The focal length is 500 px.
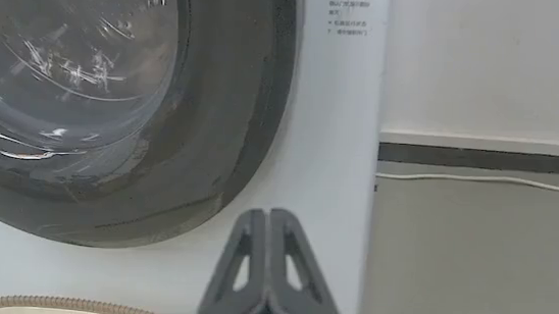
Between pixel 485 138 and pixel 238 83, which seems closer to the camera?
pixel 238 83

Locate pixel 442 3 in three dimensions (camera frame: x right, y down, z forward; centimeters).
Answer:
(27.3, -25.8, 87.7)

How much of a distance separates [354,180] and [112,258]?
1.008 feet

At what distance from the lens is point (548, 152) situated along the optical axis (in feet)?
3.15

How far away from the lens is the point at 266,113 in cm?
36.8

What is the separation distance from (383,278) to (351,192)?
0.38 meters

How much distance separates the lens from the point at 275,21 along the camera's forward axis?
330mm

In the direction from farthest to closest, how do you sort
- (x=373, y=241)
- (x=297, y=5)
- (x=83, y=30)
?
(x=373, y=241)
(x=83, y=30)
(x=297, y=5)

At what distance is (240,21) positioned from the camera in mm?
341

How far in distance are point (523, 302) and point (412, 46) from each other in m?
0.47

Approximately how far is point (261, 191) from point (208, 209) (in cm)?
6.1

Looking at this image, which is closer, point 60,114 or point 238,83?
point 238,83

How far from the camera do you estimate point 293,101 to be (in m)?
0.42

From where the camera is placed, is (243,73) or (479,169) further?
(479,169)

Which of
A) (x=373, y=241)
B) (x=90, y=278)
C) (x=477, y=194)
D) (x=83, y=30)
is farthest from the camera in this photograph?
(x=477, y=194)

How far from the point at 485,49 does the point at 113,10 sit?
676 millimetres

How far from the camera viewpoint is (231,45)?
1.156 ft

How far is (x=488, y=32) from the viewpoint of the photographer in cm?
88.5

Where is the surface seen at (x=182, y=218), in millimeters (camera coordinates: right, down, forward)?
(-89, 56, 448)

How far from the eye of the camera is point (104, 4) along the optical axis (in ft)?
1.50

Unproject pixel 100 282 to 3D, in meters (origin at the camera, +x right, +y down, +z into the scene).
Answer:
(-0.224, 0.157, 0.603)

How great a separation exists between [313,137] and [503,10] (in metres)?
0.60

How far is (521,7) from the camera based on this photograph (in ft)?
2.80
